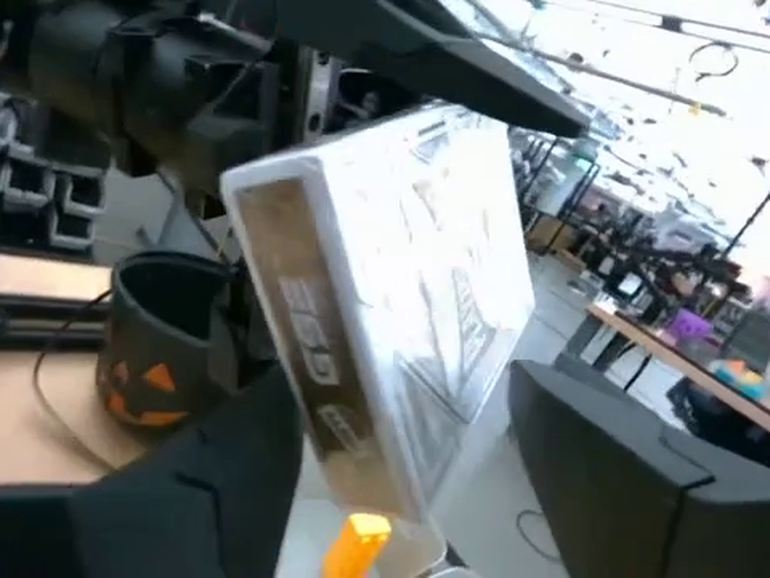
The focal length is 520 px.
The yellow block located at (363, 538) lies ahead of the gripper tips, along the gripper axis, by twenty-two centimetres.
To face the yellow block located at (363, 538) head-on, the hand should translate one centimetre to the left and twenty-seven centimetres down.
